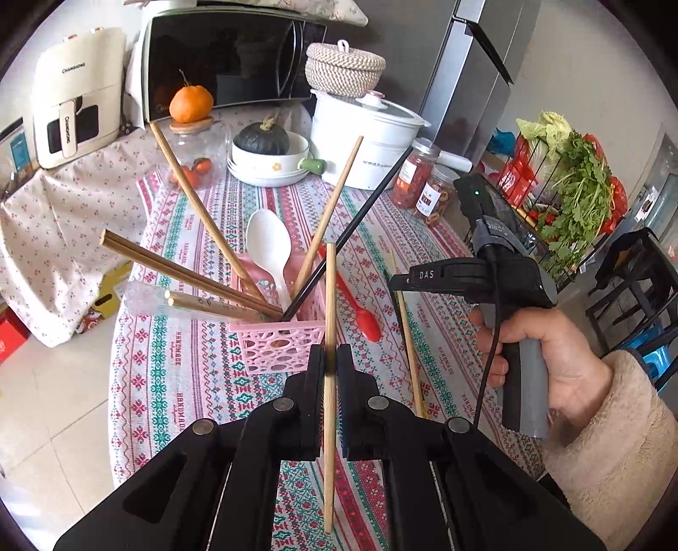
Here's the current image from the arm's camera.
How much farther the orange located at column 190, row 106 is than the light wooden chopstick located at column 331, row 292 from the camera: 164 millimeters.
As the crow flies, the orange located at column 190, row 106 to the spot at column 215, row 400 is 449 millimeters.
The 3D distance between the squash located at column 262, row 140 and the white spoon located at column 270, row 245 comes to 307 millimeters.
Of the red spoon located at column 355, row 304 and the pink basket located at column 276, row 343, the one farther from the camera is the red spoon.
Between the pink basket located at column 276, row 343 and the light wooden chopstick located at column 331, row 292, the distance is 85 millimeters.
Comparing the squash located at column 262, row 140 with the white spoon located at column 270, row 245, the nearer to the camera is the white spoon.
